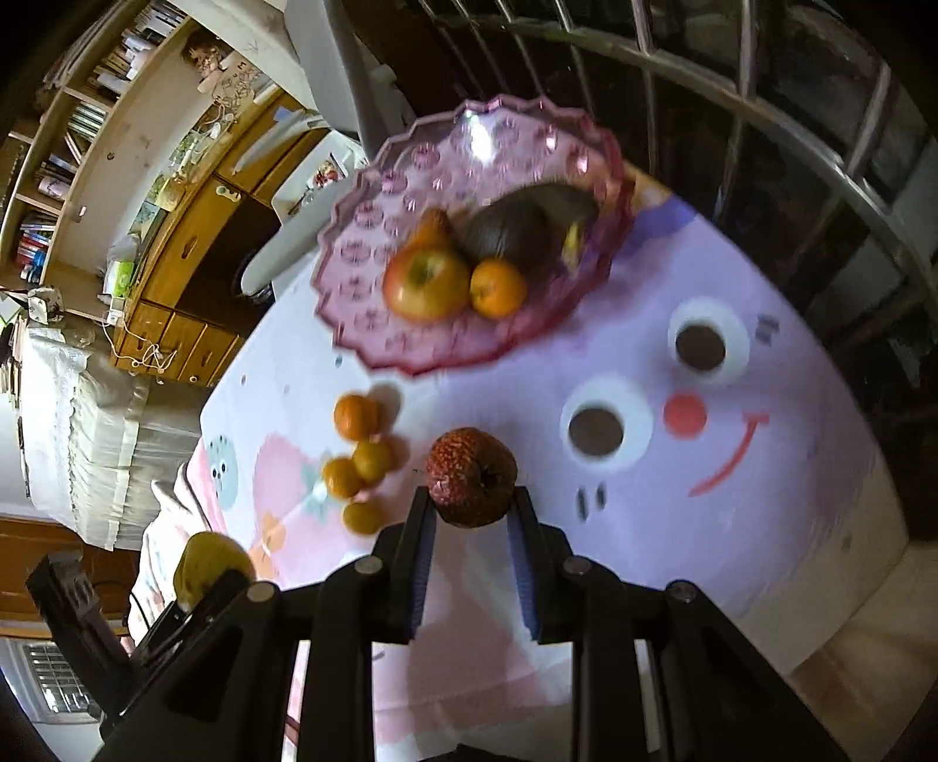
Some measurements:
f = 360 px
[request] Pulled directly away from the camera, would the small red bumpy fruit at column 470, row 482 lead the way ahead of the dark fruit at column 516, row 224?
[reply] No.
[request] Flicking between left and right images of a stereo camera here, which would appear to jump more: the small red bumpy fruit at column 470, row 482 or the apple at column 424, row 282?
[reply] The small red bumpy fruit.
